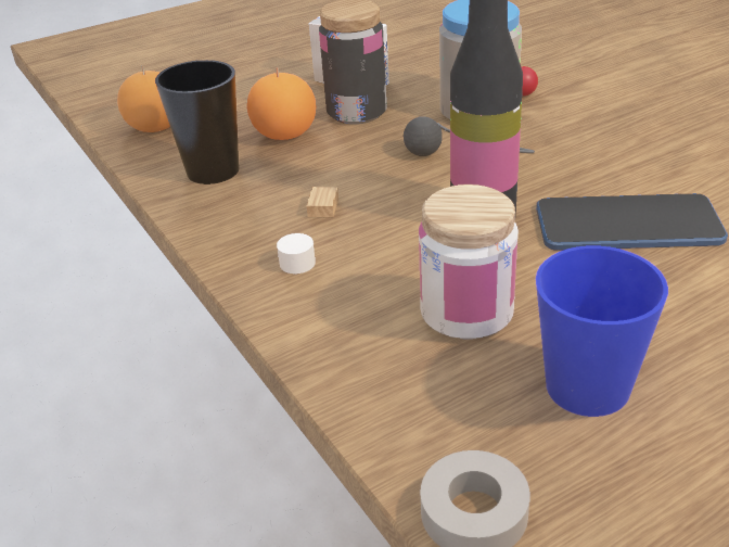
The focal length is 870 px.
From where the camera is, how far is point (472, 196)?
63.6 centimetres

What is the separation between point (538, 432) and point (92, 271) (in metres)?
1.459

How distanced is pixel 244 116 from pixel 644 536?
655mm

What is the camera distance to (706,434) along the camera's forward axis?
0.568m

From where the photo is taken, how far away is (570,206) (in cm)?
78.4

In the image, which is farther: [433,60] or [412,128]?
[433,60]

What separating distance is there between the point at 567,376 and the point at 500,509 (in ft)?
0.354

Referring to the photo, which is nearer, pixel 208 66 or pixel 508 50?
pixel 508 50

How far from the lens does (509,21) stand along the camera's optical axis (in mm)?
872

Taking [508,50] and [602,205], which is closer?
[508,50]

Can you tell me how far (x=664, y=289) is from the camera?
547 millimetres

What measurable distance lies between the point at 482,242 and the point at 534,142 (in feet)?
1.092

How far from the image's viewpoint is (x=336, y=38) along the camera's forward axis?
89.7cm

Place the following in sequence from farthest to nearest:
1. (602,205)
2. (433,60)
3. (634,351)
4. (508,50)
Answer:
(433,60)
(602,205)
(508,50)
(634,351)

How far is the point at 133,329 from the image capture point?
5.570 ft

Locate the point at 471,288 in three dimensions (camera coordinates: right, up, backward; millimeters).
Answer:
(77, -11, -623)

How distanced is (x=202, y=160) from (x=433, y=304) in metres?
0.319

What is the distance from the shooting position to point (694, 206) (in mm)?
772

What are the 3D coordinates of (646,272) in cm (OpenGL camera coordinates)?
(18.7, 0.0, -57.2)

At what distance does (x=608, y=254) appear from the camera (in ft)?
1.926

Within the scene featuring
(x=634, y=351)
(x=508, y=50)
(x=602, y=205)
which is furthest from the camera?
(x=602, y=205)

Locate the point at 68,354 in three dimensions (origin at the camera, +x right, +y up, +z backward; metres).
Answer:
(-0.551, -0.151, -1.650)
